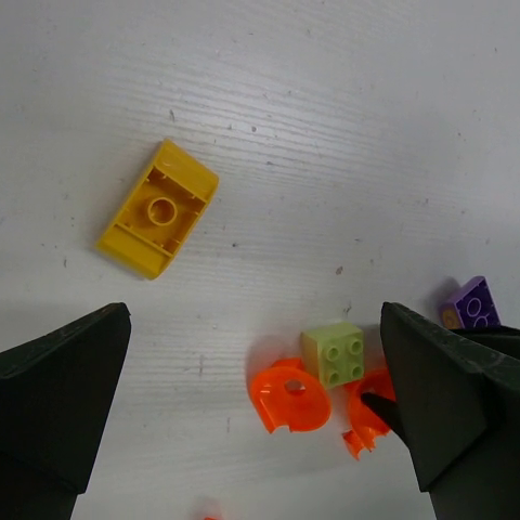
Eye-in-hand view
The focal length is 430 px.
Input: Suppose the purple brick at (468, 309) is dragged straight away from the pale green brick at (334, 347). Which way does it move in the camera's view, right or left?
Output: right
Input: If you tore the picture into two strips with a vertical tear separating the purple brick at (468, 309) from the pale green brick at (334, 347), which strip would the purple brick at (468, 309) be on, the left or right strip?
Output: right
